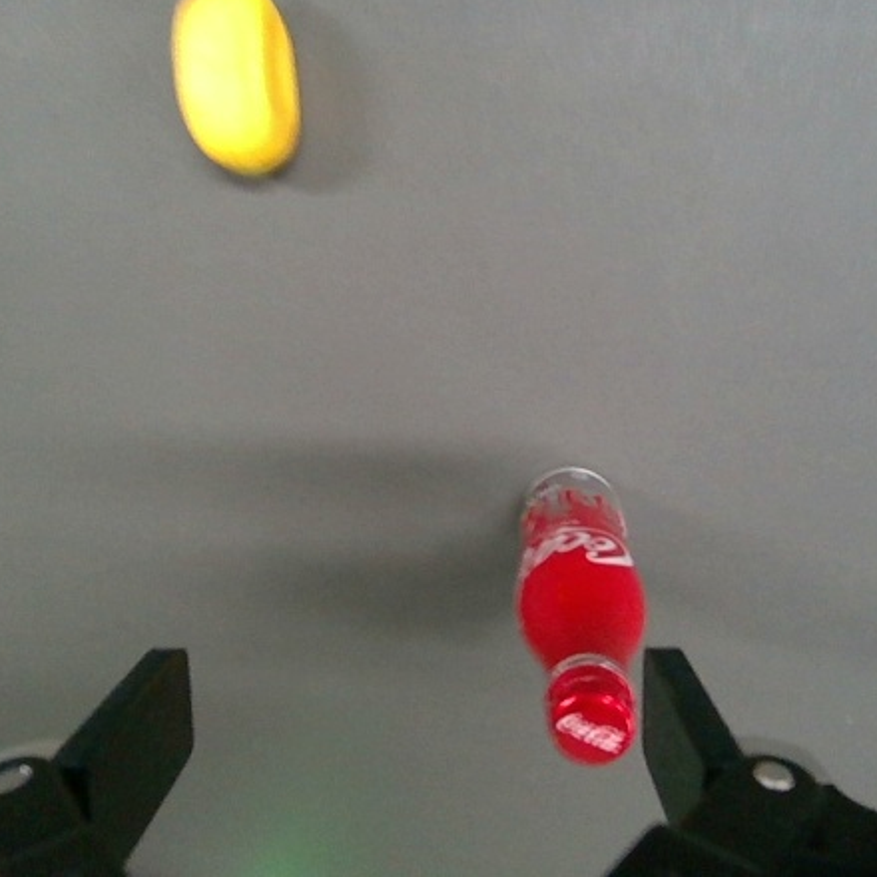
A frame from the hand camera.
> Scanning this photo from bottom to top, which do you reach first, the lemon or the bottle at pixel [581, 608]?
The bottle
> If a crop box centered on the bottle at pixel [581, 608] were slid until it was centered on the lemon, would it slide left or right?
Left
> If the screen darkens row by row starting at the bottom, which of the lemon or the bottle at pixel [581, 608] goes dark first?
The bottle
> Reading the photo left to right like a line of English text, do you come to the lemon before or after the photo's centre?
Before
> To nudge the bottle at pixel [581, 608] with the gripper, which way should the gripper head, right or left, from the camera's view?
Right
